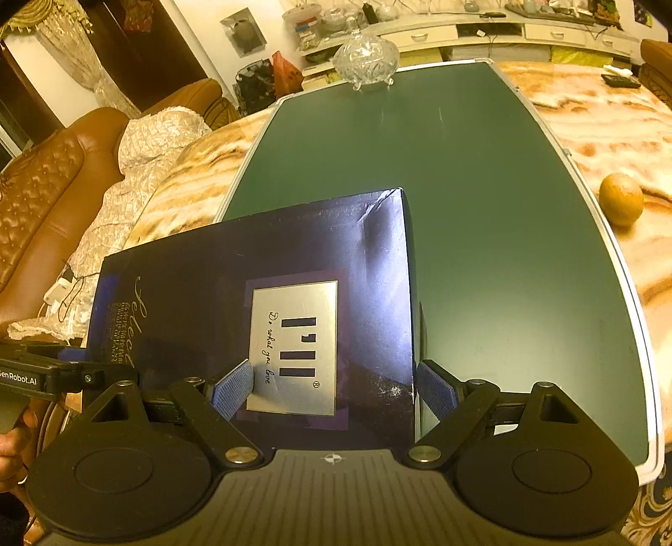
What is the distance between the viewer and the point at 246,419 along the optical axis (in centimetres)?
13.7

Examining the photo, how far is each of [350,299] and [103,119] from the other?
80.74 inches

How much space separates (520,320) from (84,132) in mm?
2067

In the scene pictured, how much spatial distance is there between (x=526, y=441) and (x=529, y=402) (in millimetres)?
20

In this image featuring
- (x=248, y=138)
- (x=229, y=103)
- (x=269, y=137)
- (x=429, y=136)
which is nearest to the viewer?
(x=429, y=136)

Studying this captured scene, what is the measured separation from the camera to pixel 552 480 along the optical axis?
4.0cm

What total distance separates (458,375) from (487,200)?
0.711 feet

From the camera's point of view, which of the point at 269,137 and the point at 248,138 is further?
the point at 248,138

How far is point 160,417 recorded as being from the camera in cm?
7.9

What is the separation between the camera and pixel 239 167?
58.5cm

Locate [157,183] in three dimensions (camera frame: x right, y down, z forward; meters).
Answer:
(-0.727, -0.434, 1.099)

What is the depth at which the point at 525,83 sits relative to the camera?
0.481 metres

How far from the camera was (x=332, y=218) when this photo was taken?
15.7 centimetres

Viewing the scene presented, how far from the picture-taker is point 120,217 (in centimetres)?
101.4

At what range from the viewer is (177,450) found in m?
0.053

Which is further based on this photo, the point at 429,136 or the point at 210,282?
the point at 429,136

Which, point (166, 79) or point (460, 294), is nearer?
point (460, 294)

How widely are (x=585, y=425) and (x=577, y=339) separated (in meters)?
0.234

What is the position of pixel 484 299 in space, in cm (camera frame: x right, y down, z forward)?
(14.7, 1.1, 28.0)

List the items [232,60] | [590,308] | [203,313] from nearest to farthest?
[203,313] < [590,308] < [232,60]

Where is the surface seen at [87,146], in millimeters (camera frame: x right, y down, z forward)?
(-1369, -791, 1209)

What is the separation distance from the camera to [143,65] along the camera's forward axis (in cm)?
176.6

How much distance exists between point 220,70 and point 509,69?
217.8 cm
